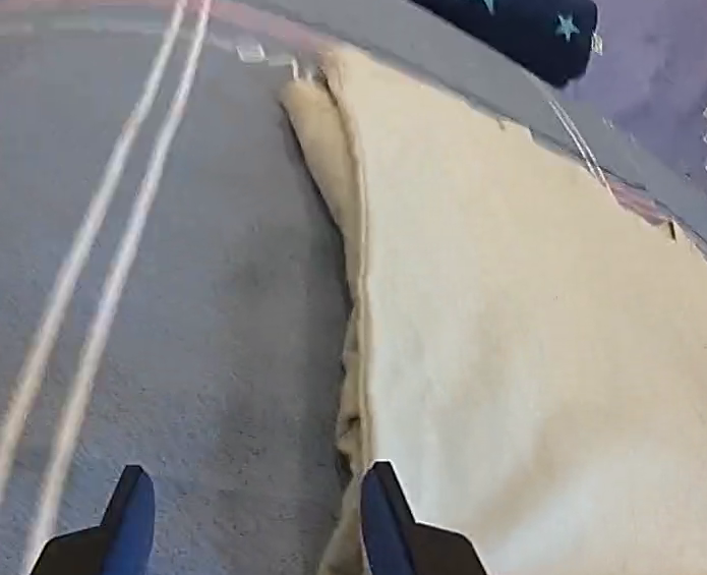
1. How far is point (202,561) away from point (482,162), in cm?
22.7 cm
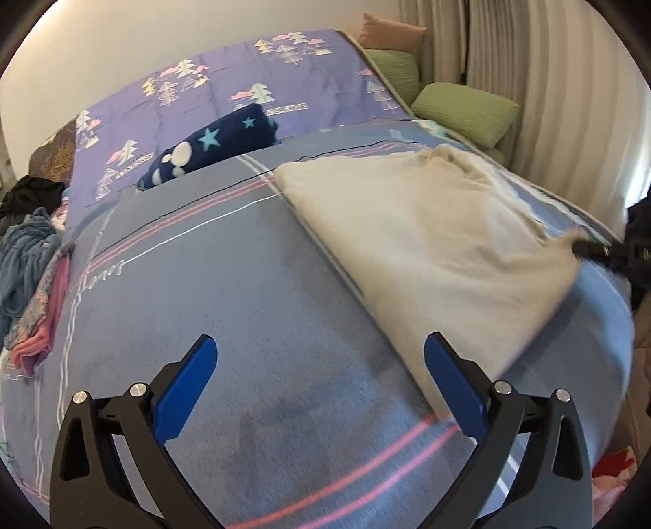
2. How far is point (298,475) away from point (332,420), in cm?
3.6 cm
